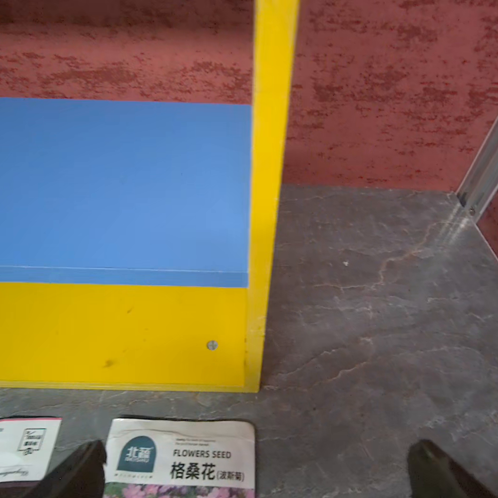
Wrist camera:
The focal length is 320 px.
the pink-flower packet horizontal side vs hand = Left.
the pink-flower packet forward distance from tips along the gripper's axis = 0.07 m.
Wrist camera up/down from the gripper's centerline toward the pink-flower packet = Down.
